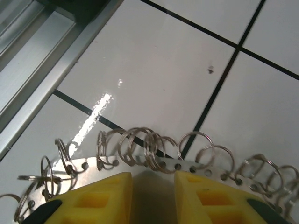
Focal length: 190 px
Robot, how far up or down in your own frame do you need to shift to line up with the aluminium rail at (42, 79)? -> Approximately 36 mm up.
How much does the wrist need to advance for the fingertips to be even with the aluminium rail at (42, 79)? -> Around 59 mm to go.
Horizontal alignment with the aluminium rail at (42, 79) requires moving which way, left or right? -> I'm going with left.
